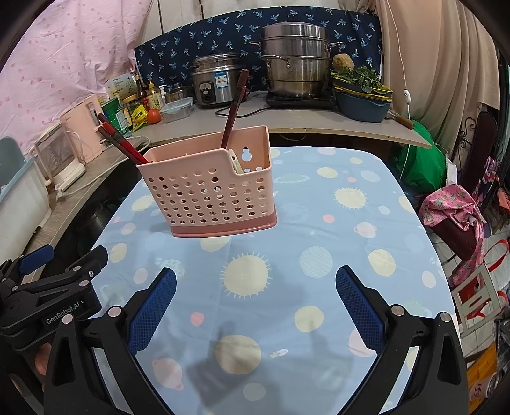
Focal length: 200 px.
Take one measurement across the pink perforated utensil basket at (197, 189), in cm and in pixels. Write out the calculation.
Real span ≈ 16.0 cm
Edges: (200, 135), (217, 236)
Span in pixels = √((217 − 200)² + (236 − 135)²) = 102 px
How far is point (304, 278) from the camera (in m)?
0.25
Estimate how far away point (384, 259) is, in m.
0.24
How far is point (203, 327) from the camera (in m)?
0.21
